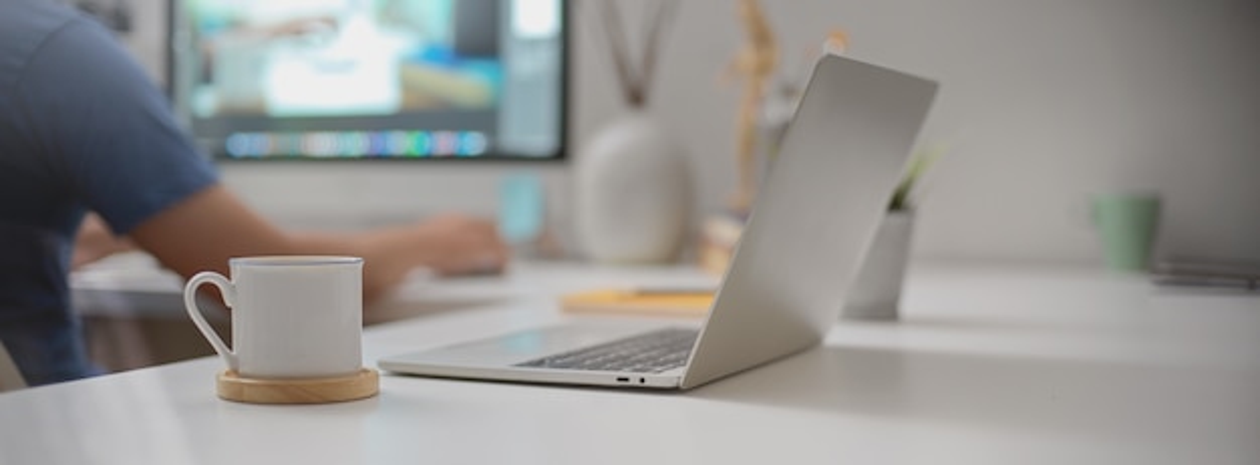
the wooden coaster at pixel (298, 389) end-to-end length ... 0.09 m
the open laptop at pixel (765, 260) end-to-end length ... 0.39 m
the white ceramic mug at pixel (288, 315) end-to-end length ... 0.10 m
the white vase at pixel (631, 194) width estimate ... 0.14 m
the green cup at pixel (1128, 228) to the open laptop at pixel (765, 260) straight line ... 1.13 m
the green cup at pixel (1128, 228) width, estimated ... 0.08 m
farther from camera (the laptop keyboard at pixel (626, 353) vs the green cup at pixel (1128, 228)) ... the green cup
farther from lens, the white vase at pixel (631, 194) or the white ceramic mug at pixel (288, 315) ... the white vase
